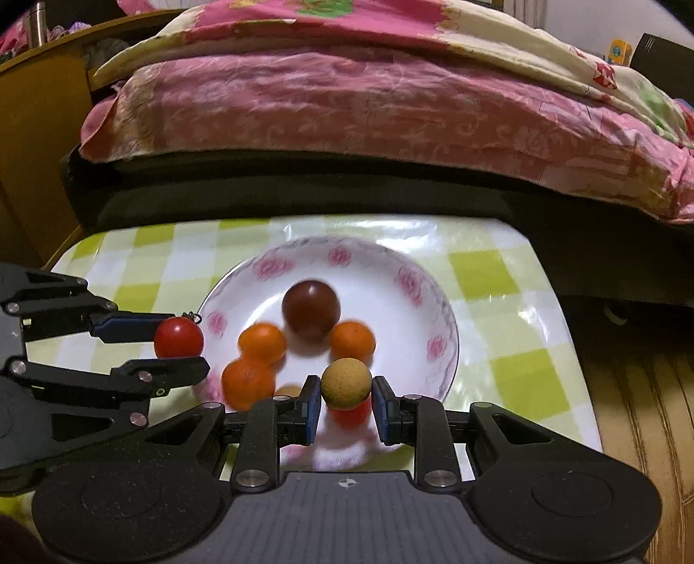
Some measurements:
If the arm on the image's left takes whichever of the two is further left, which does it take, the dark red tomato located at 310,309 or the red cherry tomato located at 179,337?

The red cherry tomato

Supposing the image were spun a quarter turn twice, would the red cherry tomato located at 179,337 lie to the left or right of the dark red tomato located at 310,309?

Right

